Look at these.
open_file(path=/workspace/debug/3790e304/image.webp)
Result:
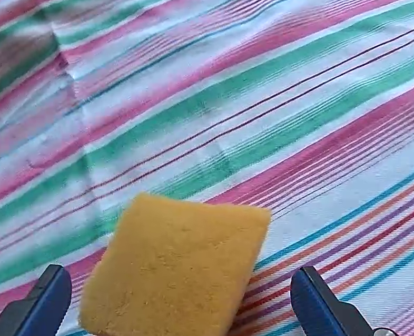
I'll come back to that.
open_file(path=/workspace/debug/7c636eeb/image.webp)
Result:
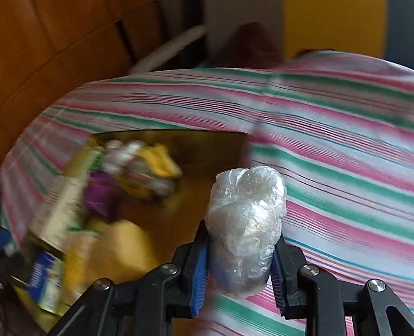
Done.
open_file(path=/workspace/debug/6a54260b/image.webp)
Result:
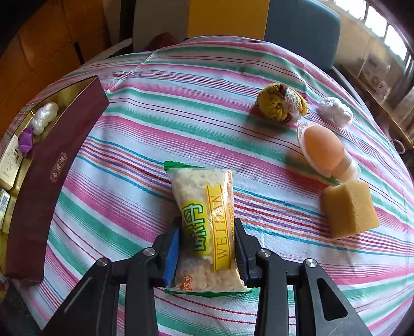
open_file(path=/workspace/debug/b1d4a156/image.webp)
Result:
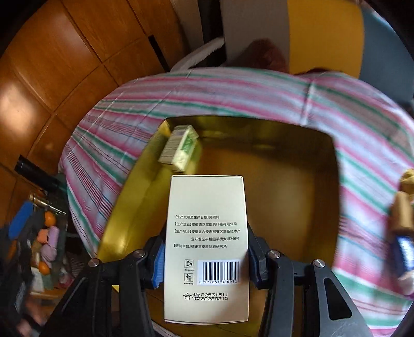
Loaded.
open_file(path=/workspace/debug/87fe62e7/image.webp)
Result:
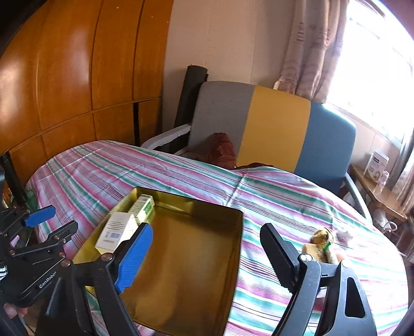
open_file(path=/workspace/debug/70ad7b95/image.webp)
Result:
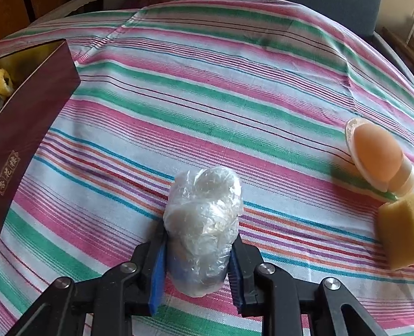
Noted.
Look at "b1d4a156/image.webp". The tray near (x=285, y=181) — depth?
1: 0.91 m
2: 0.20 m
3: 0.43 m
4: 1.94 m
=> 2
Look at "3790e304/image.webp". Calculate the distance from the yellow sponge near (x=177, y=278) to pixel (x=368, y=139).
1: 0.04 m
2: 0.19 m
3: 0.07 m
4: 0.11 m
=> 4
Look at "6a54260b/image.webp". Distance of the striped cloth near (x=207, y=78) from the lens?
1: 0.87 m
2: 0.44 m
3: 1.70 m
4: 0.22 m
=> 4
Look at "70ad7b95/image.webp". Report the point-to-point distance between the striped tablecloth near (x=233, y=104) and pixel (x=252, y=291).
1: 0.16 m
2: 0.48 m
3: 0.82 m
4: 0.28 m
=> 1
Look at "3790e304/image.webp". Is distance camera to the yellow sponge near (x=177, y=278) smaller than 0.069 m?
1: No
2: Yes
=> 1
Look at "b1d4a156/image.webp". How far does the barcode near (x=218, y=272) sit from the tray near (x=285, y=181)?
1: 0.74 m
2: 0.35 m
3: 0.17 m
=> 3
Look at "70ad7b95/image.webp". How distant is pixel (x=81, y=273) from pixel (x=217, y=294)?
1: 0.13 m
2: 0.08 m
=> 2
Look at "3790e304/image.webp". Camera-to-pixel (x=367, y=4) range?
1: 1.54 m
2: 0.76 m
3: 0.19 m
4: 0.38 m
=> 3
